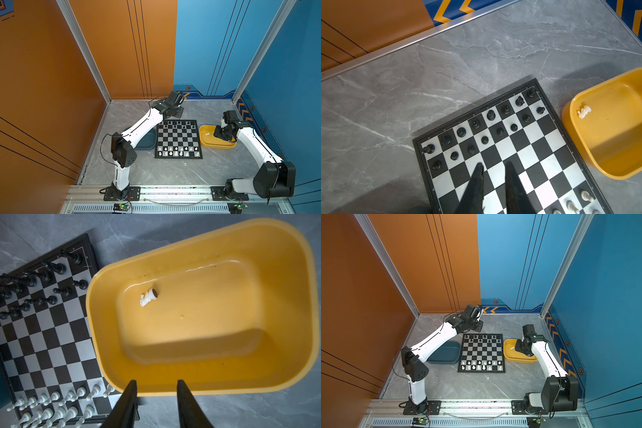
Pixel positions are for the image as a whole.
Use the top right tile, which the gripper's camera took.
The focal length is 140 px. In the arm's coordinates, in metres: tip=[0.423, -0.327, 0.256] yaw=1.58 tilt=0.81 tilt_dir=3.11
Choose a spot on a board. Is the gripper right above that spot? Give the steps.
Board: at (528, 155)
Where the gripper would land: (489, 152)
Gap right in the image ≈ 0.085 m
Gap up in the image ≈ -0.006 m
Image right, in the arm's axes = (cos(yaw), sin(yaw)) = (cos(1.58), sin(1.58)) = (-0.009, 1.000)
Image up, in the arm's axes = (-sin(yaw), cos(yaw)) = (-1.000, -0.009)
Move = gap right × image right + gap up × image up = 0.085 × (-0.009, 1.000) + (-0.006) × (-1.000, -0.009) = (0.005, 0.085) m
Goal = tip + move = (0.423, -0.327) + (0.005, 0.085) = (0.428, -0.242) m
Length of the move = √(0.005² + 0.085²) = 0.085 m
Lined up (within 0.02 m)? 0.085 ≥ 0.02, so no
